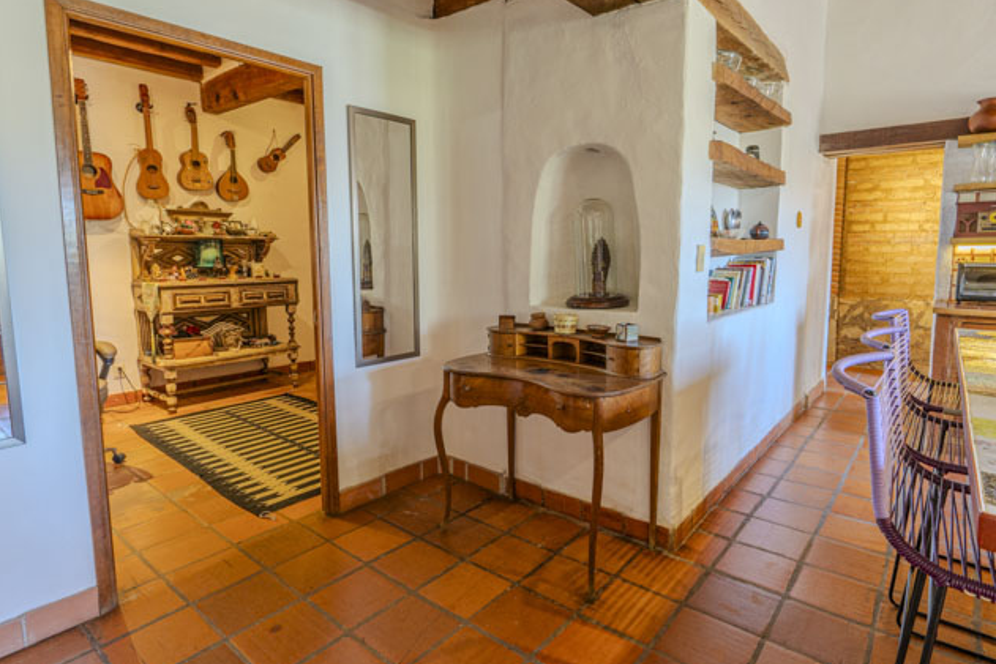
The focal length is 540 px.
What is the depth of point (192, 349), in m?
4.42
